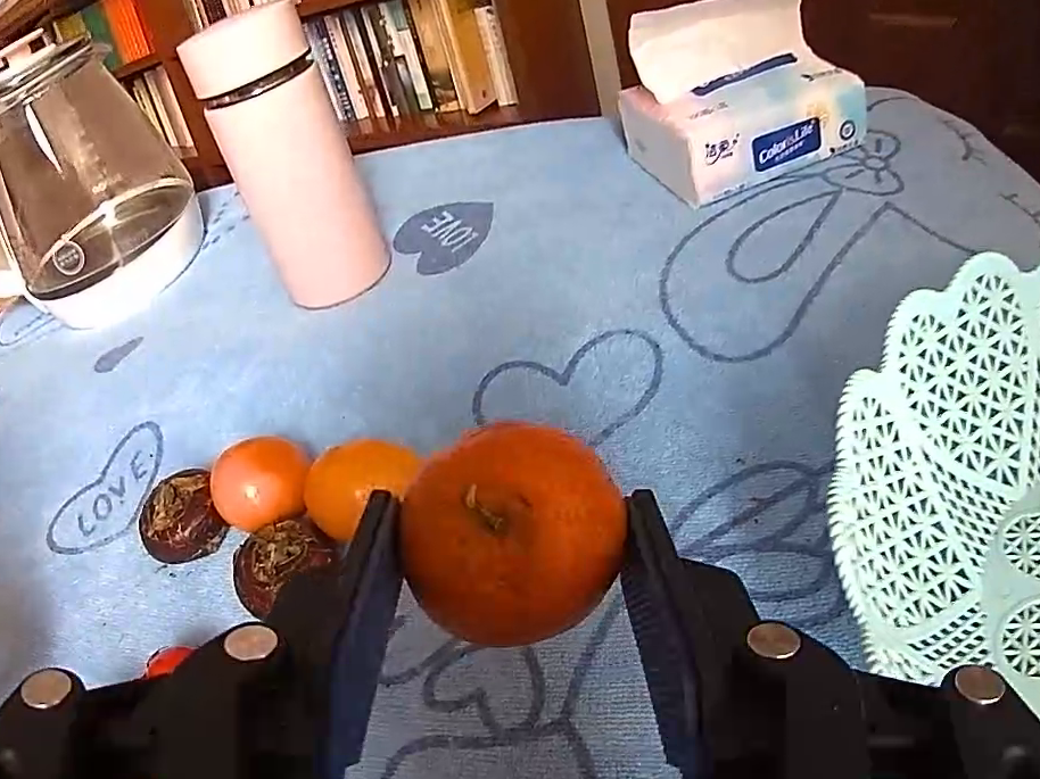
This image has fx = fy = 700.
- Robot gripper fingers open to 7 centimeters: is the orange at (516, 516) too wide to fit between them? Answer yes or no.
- no
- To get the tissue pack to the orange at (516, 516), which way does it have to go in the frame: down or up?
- down
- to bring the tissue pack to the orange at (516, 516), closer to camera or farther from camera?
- closer
